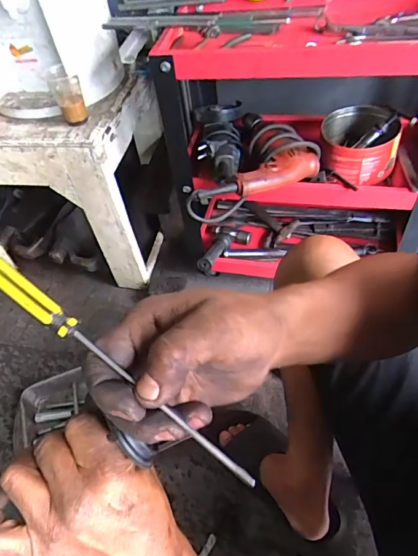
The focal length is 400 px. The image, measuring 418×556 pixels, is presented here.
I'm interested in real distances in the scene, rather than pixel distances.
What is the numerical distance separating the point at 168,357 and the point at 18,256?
102.3 centimetres

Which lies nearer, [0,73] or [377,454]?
[377,454]

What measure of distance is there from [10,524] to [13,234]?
991mm

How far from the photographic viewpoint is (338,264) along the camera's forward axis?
538 mm

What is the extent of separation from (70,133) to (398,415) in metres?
0.714

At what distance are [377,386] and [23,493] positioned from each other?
0.452 m

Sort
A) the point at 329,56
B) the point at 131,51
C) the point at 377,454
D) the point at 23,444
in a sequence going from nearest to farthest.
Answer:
the point at 377,454 → the point at 329,56 → the point at 131,51 → the point at 23,444

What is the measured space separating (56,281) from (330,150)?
757 millimetres

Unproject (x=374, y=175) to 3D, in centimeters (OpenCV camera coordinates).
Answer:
(31.4, -19.4, 77.1)

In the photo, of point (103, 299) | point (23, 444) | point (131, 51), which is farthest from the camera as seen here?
point (103, 299)

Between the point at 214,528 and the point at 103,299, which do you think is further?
the point at 103,299

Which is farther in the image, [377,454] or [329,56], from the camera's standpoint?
[329,56]

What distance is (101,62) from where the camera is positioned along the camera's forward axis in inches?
31.21

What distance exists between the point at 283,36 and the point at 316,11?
0.095m

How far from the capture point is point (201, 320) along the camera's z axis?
0.205 metres

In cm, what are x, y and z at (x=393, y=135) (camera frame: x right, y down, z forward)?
(34.8, -26.8, 76.9)

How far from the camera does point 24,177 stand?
817mm

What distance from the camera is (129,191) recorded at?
1044 mm

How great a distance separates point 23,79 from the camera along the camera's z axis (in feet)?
2.721

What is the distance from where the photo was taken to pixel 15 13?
0.718 m

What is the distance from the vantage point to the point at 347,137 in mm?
854

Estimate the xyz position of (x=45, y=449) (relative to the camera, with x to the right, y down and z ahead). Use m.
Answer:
(-0.107, 0.113, 0.254)

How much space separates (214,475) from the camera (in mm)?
719
